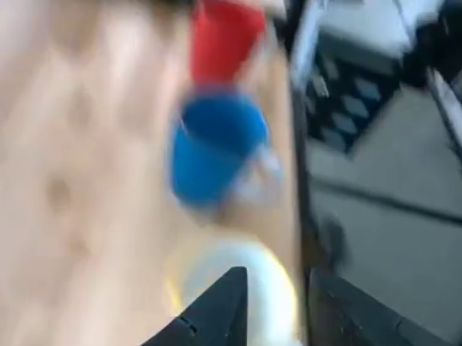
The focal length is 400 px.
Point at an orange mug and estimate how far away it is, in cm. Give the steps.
Position in the image: (224, 46)
Endpoints: (192, 37), (250, 54)
Apparent size = sqrt((250 - 192)**2 + (54 - 37)**2) = 60 px
Actual size ~ 7.2 cm
Depth = focal length * actual size / apparent size = 400 * 7.2 / 60 = 48.0 cm
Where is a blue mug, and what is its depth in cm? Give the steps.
Position in the image: (221, 134)
Endpoints: (218, 90), (227, 196)
Apparent size = sqrt((227 - 218)**2 + (196 - 90)**2) = 106 px
Actual size ~ 10.3 cm
Depth = focal length * actual size / apparent size = 400 * 10.3 / 106 = 38.9 cm
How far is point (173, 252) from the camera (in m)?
0.387
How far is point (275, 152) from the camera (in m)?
0.519
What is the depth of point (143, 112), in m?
0.482
